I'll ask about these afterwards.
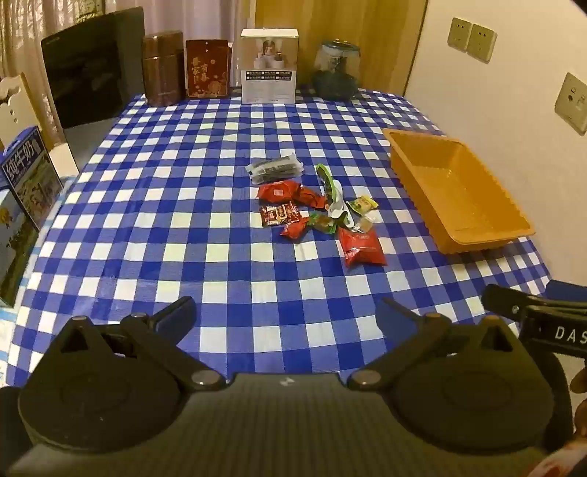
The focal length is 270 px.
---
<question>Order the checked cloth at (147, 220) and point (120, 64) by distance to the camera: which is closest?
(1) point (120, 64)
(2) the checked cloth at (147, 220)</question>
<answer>2</answer>
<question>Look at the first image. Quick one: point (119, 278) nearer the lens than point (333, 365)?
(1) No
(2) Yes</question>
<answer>1</answer>
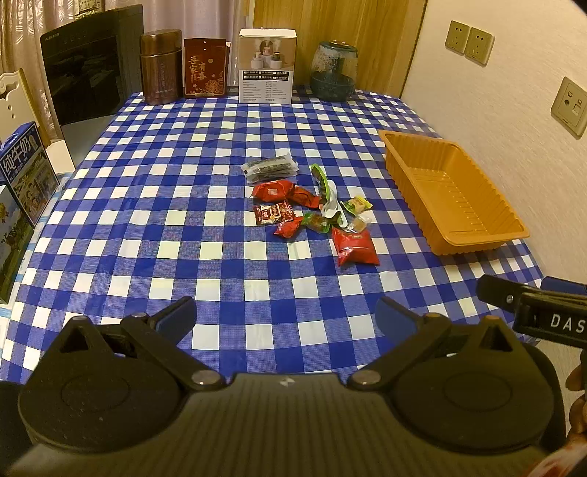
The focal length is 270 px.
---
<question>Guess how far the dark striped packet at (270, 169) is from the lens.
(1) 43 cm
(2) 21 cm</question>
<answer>1</answer>
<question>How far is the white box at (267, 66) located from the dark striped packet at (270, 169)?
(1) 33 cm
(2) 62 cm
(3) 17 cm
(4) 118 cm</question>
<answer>1</answer>
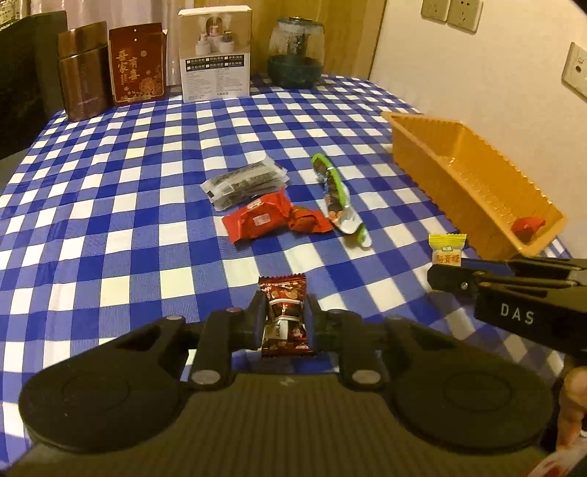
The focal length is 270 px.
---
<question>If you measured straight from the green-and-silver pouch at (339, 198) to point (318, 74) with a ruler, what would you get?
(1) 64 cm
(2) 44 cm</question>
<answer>2</answer>
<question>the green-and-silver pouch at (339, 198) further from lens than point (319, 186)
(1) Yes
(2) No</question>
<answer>2</answer>
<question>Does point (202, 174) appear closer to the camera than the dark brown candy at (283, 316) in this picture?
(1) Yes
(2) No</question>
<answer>2</answer>
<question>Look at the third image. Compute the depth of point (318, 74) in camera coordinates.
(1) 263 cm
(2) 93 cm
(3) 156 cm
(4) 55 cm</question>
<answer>4</answer>
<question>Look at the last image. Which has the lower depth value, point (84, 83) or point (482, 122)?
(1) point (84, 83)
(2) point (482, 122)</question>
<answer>1</answer>
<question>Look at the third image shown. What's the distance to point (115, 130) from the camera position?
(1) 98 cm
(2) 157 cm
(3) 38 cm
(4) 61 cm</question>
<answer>3</answer>
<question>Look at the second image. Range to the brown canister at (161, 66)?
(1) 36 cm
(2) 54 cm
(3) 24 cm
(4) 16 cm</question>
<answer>2</answer>
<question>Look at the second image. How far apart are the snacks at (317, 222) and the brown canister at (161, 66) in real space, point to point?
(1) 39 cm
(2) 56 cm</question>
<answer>2</answer>
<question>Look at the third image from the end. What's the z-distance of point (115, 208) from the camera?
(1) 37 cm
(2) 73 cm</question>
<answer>1</answer>
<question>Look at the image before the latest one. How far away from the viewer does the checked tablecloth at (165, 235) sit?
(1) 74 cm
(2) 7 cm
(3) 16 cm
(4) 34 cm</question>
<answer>4</answer>
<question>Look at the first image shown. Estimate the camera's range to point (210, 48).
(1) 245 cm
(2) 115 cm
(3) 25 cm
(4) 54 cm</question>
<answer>4</answer>
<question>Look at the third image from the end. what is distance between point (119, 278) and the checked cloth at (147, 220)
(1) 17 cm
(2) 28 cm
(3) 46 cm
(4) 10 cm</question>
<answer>4</answer>
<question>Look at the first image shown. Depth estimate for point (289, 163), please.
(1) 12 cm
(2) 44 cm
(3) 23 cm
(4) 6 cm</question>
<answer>2</answer>
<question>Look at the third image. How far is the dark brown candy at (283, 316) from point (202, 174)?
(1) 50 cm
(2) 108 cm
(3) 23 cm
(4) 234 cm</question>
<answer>3</answer>
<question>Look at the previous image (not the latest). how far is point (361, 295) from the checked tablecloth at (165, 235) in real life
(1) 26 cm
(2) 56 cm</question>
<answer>1</answer>
